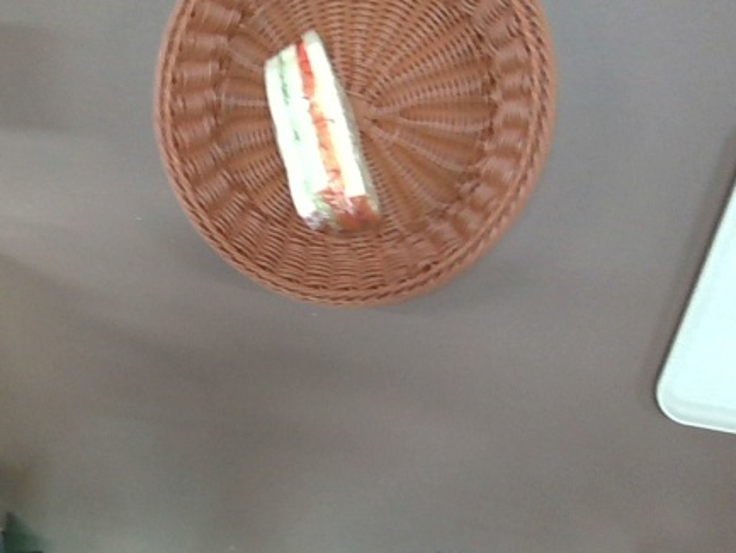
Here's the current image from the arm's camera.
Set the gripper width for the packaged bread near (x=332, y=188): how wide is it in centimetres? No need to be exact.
~6 centimeters
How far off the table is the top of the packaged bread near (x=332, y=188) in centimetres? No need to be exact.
~13 centimeters
